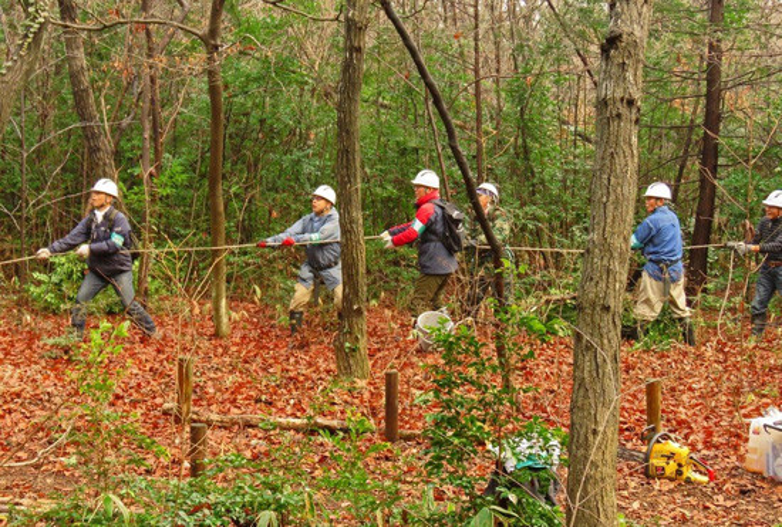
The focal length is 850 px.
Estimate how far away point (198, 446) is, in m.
5.789
